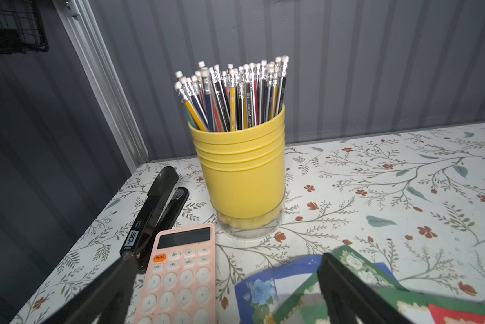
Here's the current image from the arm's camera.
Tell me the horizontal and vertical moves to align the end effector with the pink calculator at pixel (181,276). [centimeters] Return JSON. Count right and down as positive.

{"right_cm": -5, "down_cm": 13}

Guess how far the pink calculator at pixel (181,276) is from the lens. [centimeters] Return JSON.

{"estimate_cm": 22}

